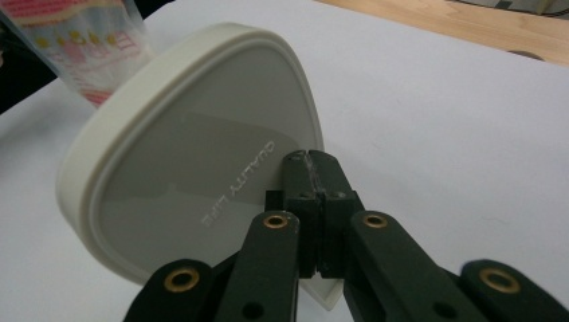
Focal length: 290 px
Figure out the depth difference between the spot at column 507, row 134 and the closer spot at column 340, row 303
(Unit: centimeters)
Answer:
3.6cm
depth of the spot at column 106, row 279
(Unit: centimeters)
Answer:
24.5cm
What depth would a depth sensor at the camera report for the spot at column 395, row 187? (Unit: centimeters)
Answer:
22.4cm
How far apart are the spot at column 74, row 264 and the spot at column 106, row 279 in real space, point to point? (Unit: centimeters)
Answer:
4.4cm
The spot at column 507, row 134 to the spot at column 395, row 187, how far? (Unit: centimeters)
Answer:
9.7cm
